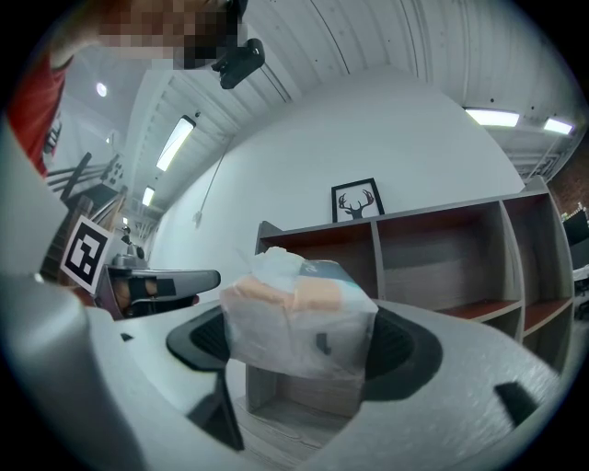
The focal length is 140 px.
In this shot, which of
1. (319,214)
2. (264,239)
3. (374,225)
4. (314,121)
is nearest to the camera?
(374,225)

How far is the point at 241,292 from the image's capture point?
6.3cm

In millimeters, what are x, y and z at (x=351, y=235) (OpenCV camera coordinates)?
(137, 7, 330)

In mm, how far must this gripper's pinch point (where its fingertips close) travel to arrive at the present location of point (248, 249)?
549

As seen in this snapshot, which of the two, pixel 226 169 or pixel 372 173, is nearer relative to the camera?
pixel 372 173

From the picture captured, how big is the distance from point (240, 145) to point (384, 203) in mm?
1437

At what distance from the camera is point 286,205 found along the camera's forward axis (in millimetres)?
588

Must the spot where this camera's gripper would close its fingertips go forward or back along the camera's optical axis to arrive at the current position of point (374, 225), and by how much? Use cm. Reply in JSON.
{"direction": "forward", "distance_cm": 15.0}

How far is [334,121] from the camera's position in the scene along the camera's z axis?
63.9 cm

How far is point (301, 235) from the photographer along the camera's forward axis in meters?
0.356

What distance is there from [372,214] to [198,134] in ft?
7.716

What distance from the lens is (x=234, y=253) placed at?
0.665 meters

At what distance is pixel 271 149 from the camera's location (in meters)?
0.852

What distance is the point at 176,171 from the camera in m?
2.029

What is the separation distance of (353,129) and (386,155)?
249mm

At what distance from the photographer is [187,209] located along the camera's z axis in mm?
1454

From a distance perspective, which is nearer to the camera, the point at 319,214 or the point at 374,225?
the point at 374,225

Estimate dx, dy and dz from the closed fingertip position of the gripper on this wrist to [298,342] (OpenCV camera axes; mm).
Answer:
(8, -2, -52)

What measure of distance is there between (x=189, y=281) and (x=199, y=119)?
7.209 feet

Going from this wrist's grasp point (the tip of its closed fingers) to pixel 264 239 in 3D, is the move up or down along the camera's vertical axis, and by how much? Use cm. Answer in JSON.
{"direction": "up", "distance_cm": 3.1}

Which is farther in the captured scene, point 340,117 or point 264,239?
point 340,117

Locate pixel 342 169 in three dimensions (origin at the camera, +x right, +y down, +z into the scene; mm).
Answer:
(186, -247, 504)

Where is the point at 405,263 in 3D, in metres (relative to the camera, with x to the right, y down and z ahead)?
(0.277, 0.079, 0.293)

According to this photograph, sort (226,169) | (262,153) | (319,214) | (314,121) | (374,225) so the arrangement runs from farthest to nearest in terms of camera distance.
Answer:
(226,169)
(262,153)
(314,121)
(319,214)
(374,225)

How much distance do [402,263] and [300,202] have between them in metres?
0.410

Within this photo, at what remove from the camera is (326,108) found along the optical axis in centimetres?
73.6

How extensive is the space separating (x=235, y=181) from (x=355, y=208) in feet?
2.949
